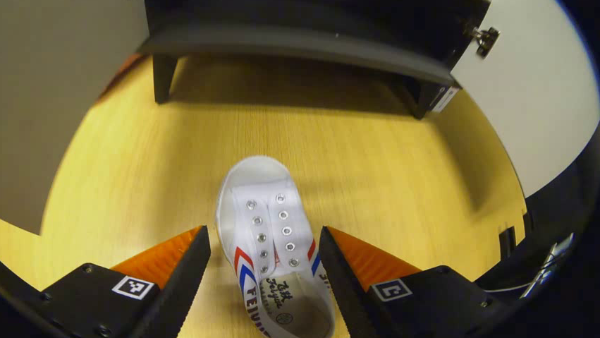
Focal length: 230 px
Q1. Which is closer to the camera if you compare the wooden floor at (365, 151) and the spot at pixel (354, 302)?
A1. the spot at pixel (354, 302)

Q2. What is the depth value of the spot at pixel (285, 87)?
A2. 34.2 cm

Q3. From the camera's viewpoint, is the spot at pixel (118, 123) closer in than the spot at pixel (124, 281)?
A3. no

